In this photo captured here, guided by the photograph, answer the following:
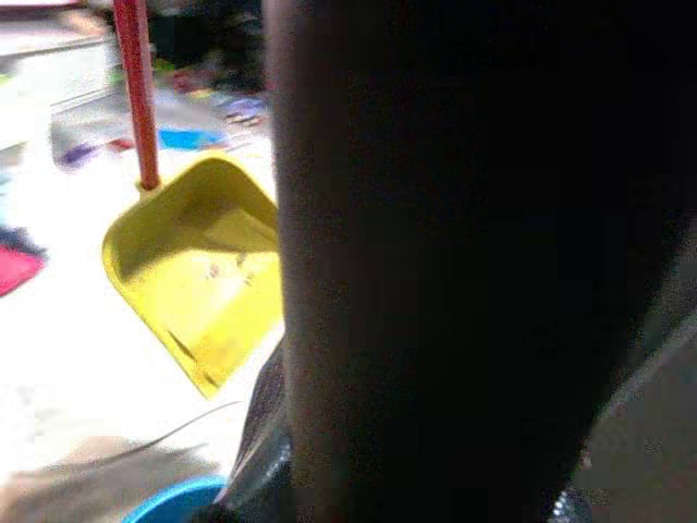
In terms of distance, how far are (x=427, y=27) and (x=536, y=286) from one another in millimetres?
32

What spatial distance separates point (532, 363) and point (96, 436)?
0.957 meters

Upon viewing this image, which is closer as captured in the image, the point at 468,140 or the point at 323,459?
the point at 468,140

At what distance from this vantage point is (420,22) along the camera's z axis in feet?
0.158

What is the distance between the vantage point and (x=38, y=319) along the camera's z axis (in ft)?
3.219

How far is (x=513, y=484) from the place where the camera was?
0.216 ft

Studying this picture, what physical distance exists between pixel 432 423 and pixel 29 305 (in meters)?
1.201

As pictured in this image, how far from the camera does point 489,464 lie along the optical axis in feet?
0.210

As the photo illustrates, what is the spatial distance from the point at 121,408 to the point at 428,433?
38.14 inches

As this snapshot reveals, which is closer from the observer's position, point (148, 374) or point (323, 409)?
point (323, 409)

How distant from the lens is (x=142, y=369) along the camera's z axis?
95.2 centimetres

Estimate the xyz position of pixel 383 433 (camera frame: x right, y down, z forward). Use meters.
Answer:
(0.005, 0.025, 0.063)

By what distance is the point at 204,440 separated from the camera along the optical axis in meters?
0.865

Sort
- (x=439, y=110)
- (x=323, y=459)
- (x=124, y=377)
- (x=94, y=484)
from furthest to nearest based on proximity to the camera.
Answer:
(x=124, y=377)
(x=94, y=484)
(x=323, y=459)
(x=439, y=110)

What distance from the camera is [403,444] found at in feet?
0.207

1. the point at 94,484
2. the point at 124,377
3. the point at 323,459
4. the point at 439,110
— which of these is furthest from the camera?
the point at 124,377

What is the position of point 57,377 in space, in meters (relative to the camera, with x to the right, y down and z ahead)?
(-0.583, 0.239, 0.884)

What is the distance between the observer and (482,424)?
0.060m

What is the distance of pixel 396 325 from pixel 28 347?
1.108m

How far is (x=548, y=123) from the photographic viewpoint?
0.049 m

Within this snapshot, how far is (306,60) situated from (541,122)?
0.028m

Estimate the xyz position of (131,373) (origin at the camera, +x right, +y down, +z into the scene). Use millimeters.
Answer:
(-461, 245, 937)
